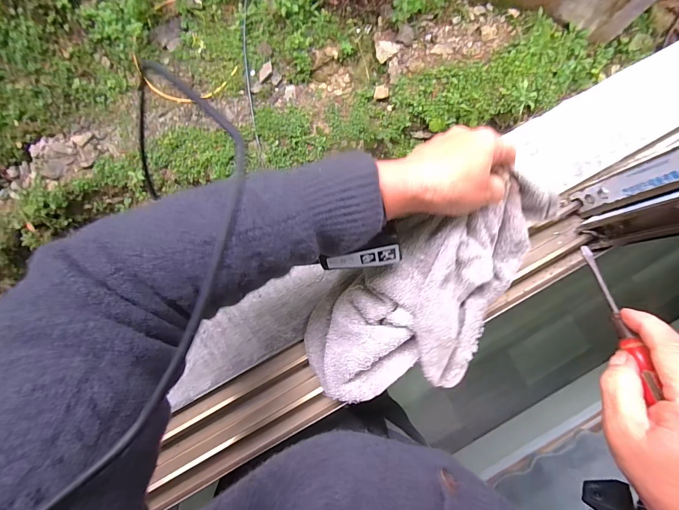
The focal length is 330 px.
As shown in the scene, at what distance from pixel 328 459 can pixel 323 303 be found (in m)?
0.15

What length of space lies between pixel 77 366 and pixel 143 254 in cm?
6.2

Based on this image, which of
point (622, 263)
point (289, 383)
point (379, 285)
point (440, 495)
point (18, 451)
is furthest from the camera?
point (622, 263)

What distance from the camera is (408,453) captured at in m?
0.24

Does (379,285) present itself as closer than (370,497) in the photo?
No

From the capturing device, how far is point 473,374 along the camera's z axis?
124.4 cm

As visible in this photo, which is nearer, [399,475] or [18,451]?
[18,451]

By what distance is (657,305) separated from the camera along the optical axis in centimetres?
134.5

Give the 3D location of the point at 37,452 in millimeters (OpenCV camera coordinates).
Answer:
(-123, 80, 134)

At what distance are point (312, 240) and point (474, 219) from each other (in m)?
0.15

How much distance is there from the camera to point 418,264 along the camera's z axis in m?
0.30

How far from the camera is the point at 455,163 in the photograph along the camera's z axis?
242 millimetres

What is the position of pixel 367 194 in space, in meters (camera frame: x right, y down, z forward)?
(0.019, -0.040, 0.218)

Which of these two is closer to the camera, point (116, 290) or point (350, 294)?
point (116, 290)

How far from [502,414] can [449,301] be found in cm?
112.7

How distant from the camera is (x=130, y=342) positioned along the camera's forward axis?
170 millimetres

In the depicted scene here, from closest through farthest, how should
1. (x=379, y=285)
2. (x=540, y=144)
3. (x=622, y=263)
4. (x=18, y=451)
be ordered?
(x=18, y=451) → (x=379, y=285) → (x=540, y=144) → (x=622, y=263)

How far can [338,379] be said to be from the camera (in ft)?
0.99

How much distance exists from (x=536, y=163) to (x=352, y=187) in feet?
0.93

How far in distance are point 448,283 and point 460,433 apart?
114.1cm

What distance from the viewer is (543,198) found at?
30.9 cm

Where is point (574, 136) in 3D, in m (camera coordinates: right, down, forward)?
(0.280, -0.141, 0.390)

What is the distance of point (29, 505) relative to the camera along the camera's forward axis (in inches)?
4.75
